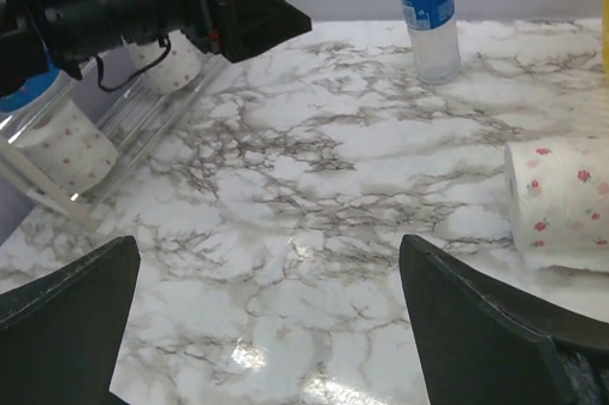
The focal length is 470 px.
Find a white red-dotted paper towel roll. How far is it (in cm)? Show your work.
Position in the image: (587, 195)
Edges: (583, 136), (595, 269)
Size in pixels = sqrt((595 - 583)^2 + (269 - 136)^2) = 134 px
Real size: about 12.1 cm
Depth = focal length * real size / size in pixels = 470 * 12.1 / 134 = 42.4 cm
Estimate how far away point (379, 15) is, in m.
0.829
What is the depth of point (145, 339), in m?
0.578
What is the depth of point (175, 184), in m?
0.742
